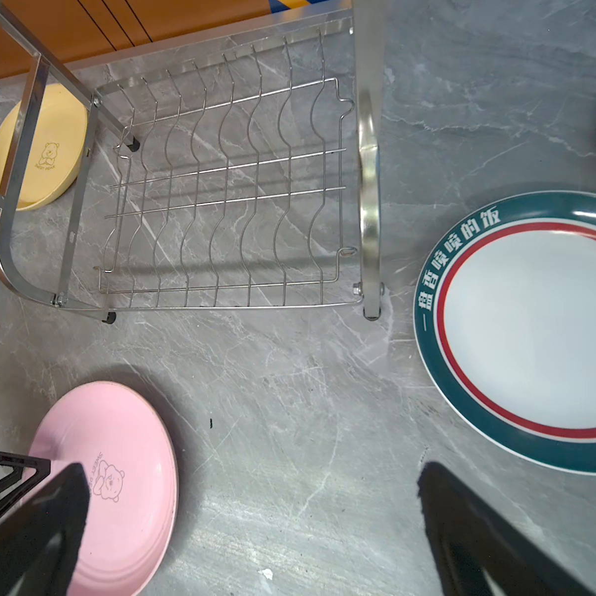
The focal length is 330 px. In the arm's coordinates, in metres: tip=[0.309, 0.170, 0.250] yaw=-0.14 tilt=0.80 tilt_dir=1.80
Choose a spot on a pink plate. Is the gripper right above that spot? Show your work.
Pink plate: pixel (100, 429)
Spot straight below the gripper: (337, 414)
Error right in the image ≈ -0.270 m
Error up in the image ≈ -0.021 m
Image right, in the arm's axes = (cos(yaw), sin(yaw)) = (cos(-0.14), sin(-0.14)) = (0.990, -0.140)
Image up, in the arm's axes = (-sin(yaw), cos(yaw)) = (0.140, 0.990)
Move = error right × image right + error up × image up = -0.270 × (0.990, -0.140) + (-0.021) × (0.140, 0.990) = (-0.270, 0.017) m
Goal = tip + move = (0.309, 0.170) + (-0.270, 0.017) = (0.039, 0.187) m
Length of the move = √((-0.270)² + 0.017²) = 0.271 m
Lined up (within 0.02 m)? 0.271 ≥ 0.02, so no
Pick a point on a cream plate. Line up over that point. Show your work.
Cream plate: pixel (577, 313)
Spot straight below the gripper: (337, 414)
Error right in the image ≈ 0.191 m
Error up in the image ≈ 0.075 m
Image right, in the arm's axes = (cos(yaw), sin(yaw)) = (cos(-0.14), sin(-0.14)) = (0.990, -0.140)
Image up, in the arm's axes = (-sin(yaw), cos(yaw)) = (0.140, 0.990)
Move = error right × image right + error up × image up = 0.191 × (0.990, -0.140) + 0.075 × (0.140, 0.990) = (0.200, 0.048) m
Goal = tip + move = (0.309, 0.170) + (0.200, 0.048) = (0.509, 0.218) m
Length of the move = √(0.200² + 0.048²) = 0.206 m
Lined up before moving (within 0.02 m)? 0.206 ≥ 0.02, so no
